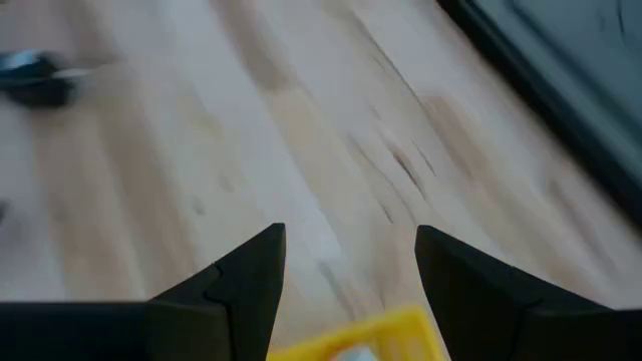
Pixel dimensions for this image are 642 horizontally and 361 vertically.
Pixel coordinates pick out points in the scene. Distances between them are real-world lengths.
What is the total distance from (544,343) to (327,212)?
7.86 inches

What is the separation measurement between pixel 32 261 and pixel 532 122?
0.416 meters

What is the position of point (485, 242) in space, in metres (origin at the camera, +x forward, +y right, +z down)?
(0.255, 0.128, 0.047)

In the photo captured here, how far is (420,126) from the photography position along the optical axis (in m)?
0.291

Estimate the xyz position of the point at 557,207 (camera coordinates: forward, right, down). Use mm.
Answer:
(274, 200, 21)

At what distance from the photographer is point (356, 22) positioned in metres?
0.334

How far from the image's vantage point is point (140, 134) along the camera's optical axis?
25.8cm

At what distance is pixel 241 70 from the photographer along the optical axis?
294mm

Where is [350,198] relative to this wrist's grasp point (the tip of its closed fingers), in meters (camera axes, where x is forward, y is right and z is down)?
(0.148, 0.012, -0.006)

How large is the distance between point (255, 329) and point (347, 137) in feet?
0.720

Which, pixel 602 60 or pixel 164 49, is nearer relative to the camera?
pixel 164 49

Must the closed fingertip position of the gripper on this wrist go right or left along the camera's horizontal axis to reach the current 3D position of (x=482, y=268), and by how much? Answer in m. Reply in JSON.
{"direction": "right", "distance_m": 0.026}

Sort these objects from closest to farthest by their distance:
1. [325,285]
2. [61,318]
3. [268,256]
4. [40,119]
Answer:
[61,318]
[268,256]
[325,285]
[40,119]

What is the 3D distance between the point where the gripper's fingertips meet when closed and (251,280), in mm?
47

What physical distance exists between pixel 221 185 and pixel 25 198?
0.442 ft

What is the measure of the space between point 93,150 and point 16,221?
6.7 cm

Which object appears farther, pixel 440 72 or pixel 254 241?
pixel 440 72

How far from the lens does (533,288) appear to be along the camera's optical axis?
0.210ft

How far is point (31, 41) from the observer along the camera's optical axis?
0.280 m

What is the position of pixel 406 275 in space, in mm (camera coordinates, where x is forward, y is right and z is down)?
(238, 62, 68)

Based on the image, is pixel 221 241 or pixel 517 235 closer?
pixel 221 241

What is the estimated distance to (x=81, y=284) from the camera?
0.694ft

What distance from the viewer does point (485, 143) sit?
292mm

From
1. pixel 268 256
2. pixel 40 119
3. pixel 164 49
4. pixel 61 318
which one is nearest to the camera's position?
pixel 61 318

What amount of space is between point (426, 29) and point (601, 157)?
7.95 inches

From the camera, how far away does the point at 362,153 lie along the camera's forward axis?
10.77 inches

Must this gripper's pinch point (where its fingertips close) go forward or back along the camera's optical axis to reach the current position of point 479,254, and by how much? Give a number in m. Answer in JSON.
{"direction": "back", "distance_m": 0.027}
